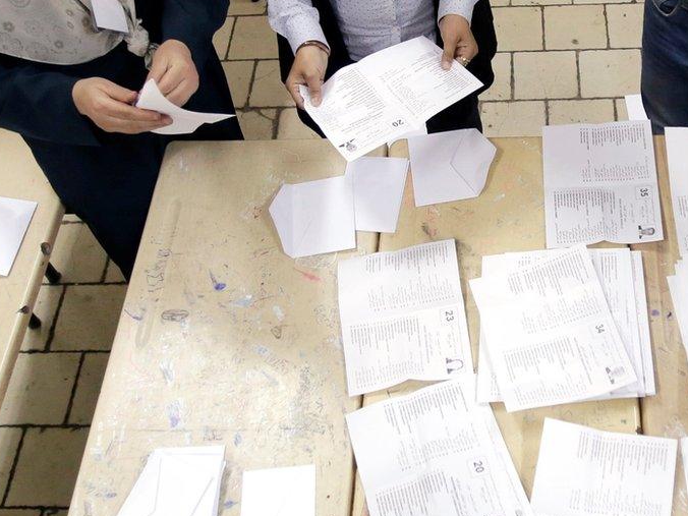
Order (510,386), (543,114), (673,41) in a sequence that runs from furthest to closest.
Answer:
(543,114) > (673,41) > (510,386)

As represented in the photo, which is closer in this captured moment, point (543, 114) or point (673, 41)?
point (673, 41)

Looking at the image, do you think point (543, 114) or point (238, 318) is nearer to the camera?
point (238, 318)

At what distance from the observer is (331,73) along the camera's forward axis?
2.47 metres

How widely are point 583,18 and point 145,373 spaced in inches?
102

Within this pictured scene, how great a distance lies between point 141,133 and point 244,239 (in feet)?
1.44

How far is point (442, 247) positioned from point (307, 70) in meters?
0.54

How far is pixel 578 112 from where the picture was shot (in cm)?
345

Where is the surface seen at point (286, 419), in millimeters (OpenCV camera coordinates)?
(-99, 314, 1862)

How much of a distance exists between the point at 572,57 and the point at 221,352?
2285mm

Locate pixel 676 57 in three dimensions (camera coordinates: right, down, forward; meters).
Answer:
(0.87, -0.52, 2.21)

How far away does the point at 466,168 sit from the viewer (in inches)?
83.4

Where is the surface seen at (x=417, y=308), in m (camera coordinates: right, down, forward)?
(0.17, 0.10, 1.93)

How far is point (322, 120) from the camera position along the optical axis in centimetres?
207

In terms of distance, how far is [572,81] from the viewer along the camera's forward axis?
3.55 metres

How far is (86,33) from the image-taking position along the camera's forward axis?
7.12 ft

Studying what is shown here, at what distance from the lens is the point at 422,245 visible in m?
2.03

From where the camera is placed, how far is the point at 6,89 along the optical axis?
2.13 m

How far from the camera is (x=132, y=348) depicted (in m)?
2.03

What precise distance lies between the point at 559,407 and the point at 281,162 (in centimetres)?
93

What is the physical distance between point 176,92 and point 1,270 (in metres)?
0.68

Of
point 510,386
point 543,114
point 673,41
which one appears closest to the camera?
point 510,386
